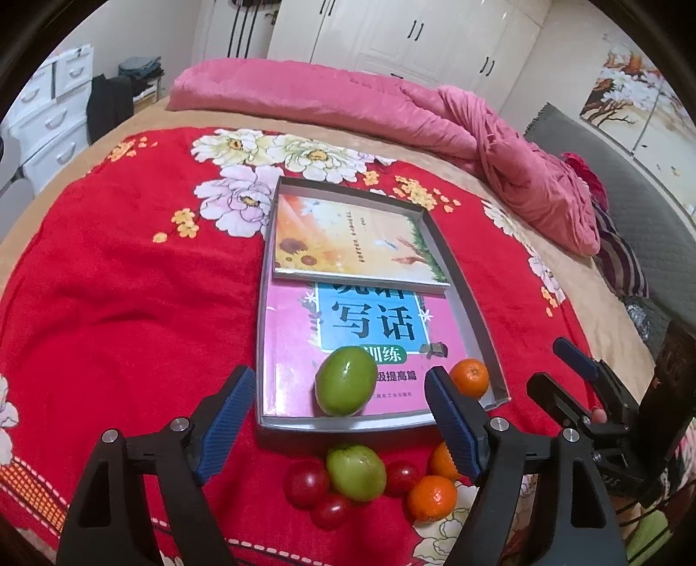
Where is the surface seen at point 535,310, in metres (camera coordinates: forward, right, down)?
(0.351, 0.310, 0.019)

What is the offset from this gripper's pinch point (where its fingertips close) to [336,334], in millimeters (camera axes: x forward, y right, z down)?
(107, -5, -2)

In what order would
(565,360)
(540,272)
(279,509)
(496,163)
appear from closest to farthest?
1. (279,509)
2. (565,360)
3. (540,272)
4. (496,163)

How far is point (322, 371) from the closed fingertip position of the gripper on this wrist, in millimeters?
54

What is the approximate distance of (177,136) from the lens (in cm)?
35.5

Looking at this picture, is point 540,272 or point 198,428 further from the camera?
point 540,272

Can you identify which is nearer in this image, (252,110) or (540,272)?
(540,272)

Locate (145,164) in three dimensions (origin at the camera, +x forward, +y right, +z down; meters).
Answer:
(0.293, -0.306, -0.207)

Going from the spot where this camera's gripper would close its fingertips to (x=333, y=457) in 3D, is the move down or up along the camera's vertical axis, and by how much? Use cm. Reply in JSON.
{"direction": "down", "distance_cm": 7.5}

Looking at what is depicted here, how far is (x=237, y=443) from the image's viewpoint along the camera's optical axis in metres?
0.158

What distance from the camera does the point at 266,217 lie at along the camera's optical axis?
0.306m

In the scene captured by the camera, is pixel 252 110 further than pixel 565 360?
Yes

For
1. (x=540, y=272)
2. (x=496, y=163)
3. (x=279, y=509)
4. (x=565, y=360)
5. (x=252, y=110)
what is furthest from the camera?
(x=496, y=163)

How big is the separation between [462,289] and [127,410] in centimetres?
35.9

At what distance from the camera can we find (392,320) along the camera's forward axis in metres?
0.266

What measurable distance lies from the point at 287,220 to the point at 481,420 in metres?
0.283

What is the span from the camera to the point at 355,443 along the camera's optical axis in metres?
0.172

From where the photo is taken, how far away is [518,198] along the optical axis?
1.897 ft

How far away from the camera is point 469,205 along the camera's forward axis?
476 mm

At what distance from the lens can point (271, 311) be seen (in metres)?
0.233

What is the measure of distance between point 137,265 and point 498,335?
0.419 m

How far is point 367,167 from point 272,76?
45.2 cm

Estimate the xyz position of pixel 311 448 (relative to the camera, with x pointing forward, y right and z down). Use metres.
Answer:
(0.175, -0.023, 0.111)

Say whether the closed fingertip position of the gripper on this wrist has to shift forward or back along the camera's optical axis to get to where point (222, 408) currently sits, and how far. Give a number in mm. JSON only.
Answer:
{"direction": "back", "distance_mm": 49}

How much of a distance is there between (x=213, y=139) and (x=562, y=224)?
2.970ft

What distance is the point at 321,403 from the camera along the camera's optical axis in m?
0.172

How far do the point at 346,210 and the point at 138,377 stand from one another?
0.309 metres
